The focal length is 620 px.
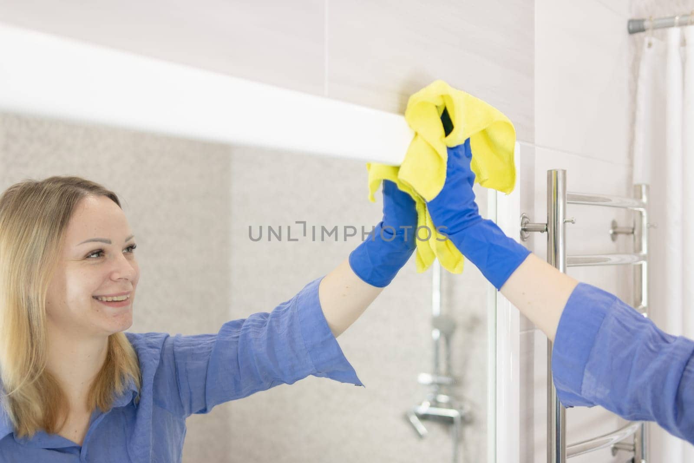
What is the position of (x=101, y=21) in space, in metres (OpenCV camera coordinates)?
(-0.25, -0.21, 0.63)

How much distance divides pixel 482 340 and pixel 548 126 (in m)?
0.50

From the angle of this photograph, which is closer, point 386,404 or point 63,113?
point 63,113

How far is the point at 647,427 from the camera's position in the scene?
1620mm

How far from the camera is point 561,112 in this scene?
1.38 m

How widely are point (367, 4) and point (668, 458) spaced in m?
1.41

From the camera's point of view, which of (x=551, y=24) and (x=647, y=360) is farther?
(x=551, y=24)

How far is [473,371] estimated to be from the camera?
1.11 meters

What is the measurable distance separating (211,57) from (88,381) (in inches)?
16.8

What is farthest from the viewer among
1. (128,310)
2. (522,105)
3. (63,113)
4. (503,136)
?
(522,105)

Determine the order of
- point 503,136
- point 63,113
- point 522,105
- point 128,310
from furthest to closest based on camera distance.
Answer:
point 522,105
point 503,136
point 128,310
point 63,113

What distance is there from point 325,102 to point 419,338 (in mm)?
434

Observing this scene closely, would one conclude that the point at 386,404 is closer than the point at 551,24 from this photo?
Yes

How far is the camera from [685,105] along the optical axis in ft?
5.23

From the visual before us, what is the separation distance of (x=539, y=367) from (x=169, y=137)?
0.97 meters

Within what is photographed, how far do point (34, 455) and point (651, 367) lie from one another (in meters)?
0.70

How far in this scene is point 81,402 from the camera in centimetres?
78

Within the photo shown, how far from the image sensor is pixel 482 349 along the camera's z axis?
3.74 feet

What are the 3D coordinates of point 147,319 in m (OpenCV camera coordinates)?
(-0.22, 0.10, 0.68)

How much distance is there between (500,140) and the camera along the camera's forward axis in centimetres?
89

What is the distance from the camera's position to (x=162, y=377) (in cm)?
88

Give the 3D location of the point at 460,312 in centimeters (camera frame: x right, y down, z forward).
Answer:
(20, 14, 109)

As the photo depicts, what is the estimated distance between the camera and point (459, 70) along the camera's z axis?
108 centimetres
